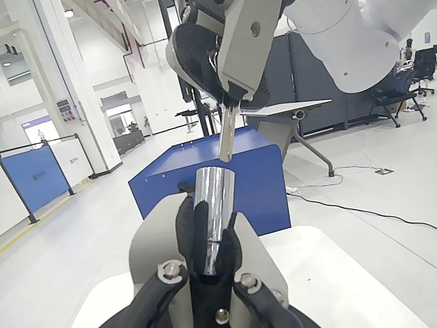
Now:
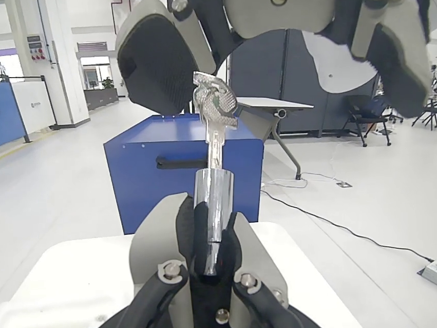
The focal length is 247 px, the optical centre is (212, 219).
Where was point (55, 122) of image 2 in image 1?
[93, 171]
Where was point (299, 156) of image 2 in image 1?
[328, 153]
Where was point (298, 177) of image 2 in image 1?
[331, 174]
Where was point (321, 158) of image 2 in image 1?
[352, 149]
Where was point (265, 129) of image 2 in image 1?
[286, 134]
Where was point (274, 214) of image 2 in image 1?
[311, 216]
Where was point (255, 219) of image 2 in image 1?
[288, 225]
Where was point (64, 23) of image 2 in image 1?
[86, 84]
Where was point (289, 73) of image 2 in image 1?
[300, 75]
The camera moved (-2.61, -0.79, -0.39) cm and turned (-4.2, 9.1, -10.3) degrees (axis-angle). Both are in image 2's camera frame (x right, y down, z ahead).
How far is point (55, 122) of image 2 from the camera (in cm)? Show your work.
Match in image 1: (93, 171)
Lens distortion: too large to triangulate
Estimated depth ≈ 548.2 cm
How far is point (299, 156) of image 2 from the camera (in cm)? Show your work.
Match in image 1: (328, 153)
Lens distortion: small
Corrected for the turn = (328, 153) rotated by (4.2, -9.1, 10.3) degrees = (296, 156)
Parallax in x = 296 - 299 = -3 px, too small to triangulate
Estimated depth ≈ 335.8 cm
